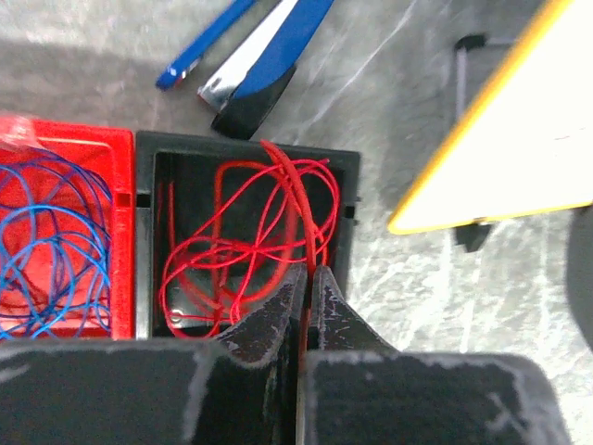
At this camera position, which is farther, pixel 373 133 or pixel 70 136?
pixel 373 133

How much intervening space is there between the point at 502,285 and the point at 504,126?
22.7cm

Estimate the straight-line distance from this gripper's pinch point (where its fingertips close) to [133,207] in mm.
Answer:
109

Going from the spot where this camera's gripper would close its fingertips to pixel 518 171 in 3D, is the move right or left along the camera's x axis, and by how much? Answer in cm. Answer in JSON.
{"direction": "right", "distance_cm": 13.2}

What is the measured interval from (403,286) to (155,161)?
0.746 feet

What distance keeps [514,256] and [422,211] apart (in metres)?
0.156

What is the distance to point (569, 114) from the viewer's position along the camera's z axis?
0.614ft

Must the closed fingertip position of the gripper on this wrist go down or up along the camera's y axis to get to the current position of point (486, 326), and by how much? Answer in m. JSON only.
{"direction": "down", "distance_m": 0.081}

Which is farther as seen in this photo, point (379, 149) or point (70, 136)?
point (379, 149)

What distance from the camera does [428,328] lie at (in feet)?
1.159

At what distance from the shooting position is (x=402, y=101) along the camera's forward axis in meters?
0.310

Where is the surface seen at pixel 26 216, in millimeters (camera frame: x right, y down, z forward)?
(-169, -4, 265)

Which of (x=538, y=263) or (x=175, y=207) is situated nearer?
(x=175, y=207)

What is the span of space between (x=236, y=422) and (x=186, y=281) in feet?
0.815

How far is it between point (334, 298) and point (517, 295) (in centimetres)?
33.7

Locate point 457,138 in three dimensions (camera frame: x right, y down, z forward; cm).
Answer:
(7.9, -4.1, 19.1)

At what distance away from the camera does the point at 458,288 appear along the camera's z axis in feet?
1.156

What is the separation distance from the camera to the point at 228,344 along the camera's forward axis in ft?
0.253

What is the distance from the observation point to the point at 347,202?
0.232 metres

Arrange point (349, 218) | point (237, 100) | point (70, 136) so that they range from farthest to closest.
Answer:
point (237, 100) > point (349, 218) > point (70, 136)

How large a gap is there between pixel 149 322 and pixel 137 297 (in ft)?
0.050

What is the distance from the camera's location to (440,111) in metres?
0.318

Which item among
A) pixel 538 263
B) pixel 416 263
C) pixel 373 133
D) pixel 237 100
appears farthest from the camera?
pixel 538 263

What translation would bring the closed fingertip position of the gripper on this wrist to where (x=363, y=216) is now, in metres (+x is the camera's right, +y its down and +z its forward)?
(0.048, -0.023, 0.171)

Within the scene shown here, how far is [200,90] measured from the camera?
25.6cm

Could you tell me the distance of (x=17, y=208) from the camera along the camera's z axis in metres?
0.264

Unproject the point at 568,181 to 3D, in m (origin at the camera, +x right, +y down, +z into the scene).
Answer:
(0.197, -0.030, 0.273)
